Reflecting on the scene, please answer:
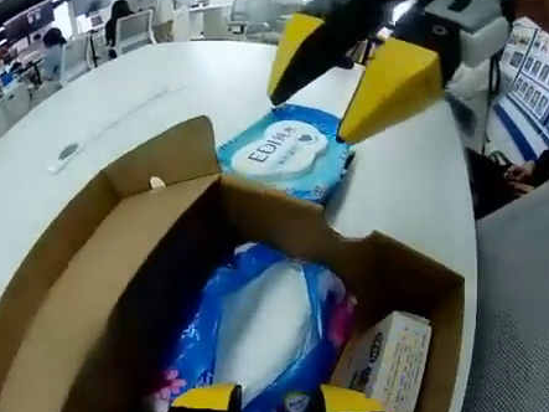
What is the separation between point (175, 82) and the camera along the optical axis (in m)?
0.492

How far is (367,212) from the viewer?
10.25 inches

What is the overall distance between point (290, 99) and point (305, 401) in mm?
433

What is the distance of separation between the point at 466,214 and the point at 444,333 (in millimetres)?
250

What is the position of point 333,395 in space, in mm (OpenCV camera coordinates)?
(23, 71, 79)

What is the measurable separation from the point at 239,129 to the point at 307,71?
250 mm

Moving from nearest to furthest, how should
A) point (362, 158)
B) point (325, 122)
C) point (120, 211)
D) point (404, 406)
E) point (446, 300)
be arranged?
1. point (404, 406)
2. point (446, 300)
3. point (120, 211)
4. point (325, 122)
5. point (362, 158)

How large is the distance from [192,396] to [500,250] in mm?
341

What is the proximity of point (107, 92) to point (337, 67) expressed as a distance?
0.579m

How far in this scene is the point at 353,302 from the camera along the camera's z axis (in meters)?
0.154

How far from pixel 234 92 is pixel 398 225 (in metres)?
0.357

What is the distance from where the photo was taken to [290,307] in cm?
13.2

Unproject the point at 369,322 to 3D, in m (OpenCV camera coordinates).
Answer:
(0.069, 0.080, 0.164)

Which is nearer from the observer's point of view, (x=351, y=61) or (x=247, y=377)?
(x=247, y=377)

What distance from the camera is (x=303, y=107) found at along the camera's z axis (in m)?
0.314

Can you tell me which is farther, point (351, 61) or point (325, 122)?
point (351, 61)

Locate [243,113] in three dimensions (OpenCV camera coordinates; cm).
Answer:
(-4.7, -14.5, 38.5)

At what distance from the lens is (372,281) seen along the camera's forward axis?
14.5cm

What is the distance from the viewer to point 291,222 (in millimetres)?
145

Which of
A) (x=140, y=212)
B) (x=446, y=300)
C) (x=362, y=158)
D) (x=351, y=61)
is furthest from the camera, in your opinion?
(x=351, y=61)

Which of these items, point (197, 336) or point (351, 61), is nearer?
point (197, 336)

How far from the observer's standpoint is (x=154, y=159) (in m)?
0.182

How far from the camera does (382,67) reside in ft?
0.253
